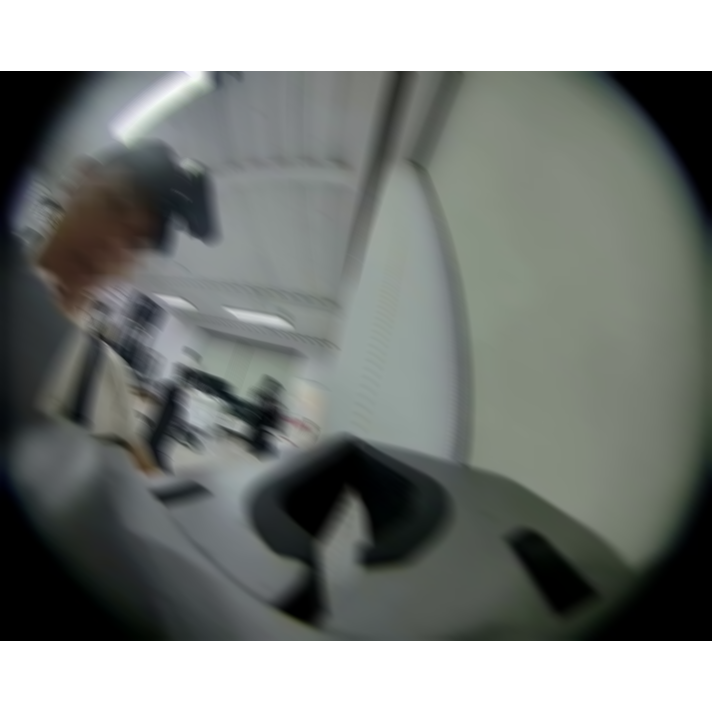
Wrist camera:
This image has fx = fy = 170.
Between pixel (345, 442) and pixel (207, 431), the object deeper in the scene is pixel (207, 431).
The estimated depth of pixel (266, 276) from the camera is 2.09 meters.
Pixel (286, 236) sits 1.45 meters from the camera.
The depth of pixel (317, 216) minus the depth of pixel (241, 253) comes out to -0.46 meters.
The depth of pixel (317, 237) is 1.45 meters.
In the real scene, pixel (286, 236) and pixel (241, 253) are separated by 0.76 meters, point to point.
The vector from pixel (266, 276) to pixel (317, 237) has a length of 1.11 meters.
